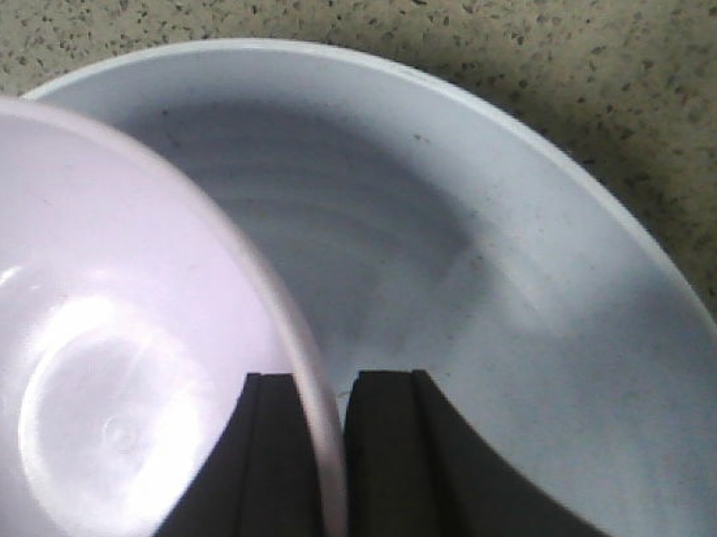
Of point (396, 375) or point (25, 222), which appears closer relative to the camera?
point (396, 375)

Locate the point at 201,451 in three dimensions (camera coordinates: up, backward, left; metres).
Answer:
(-0.042, -0.150, 0.036)

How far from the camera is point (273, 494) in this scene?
8.1 centimetres

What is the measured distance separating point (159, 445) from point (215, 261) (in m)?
0.052

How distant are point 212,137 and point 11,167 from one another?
0.049 meters

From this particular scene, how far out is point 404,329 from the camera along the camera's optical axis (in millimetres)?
155

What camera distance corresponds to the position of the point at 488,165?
5.56 inches

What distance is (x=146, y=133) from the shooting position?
0.157 metres

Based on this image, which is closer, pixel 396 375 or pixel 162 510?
pixel 396 375

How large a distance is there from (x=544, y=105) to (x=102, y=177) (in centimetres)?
10.8

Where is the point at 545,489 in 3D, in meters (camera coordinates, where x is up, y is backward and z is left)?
(-0.048, -0.145, -0.041)

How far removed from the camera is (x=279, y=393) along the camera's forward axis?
10.4 centimetres

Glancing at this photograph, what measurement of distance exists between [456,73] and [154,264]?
91 mm

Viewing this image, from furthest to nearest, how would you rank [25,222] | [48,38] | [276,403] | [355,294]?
[48,38], [355,294], [25,222], [276,403]

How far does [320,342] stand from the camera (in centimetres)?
15.9

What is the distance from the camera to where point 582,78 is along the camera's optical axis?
0.164 m

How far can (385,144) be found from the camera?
148mm

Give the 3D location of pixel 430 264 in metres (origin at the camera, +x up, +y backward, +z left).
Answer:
(0.001, -0.155, -0.017)

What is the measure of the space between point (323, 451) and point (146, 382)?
0.078 meters

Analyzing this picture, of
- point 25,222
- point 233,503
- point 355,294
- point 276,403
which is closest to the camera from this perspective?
point 233,503

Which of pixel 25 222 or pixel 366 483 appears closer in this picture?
pixel 366 483

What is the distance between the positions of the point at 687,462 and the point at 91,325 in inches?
5.20

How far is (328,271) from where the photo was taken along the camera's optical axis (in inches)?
6.28
